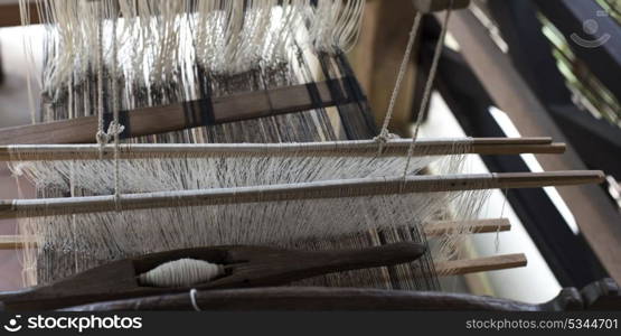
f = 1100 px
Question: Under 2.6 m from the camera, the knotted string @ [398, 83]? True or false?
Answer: True.

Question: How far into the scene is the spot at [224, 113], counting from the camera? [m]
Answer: Estimated at 1.47 m.

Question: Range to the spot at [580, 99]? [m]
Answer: Roughly 1.69 m.

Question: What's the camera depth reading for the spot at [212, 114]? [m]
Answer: I'd estimate 1.47 m.

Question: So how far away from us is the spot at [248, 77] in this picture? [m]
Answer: Roughly 1.55 m from the viewpoint.

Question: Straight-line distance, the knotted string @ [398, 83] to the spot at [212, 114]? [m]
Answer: Roughly 0.35 m.

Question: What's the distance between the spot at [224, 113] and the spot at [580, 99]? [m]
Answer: About 0.57 m apart.

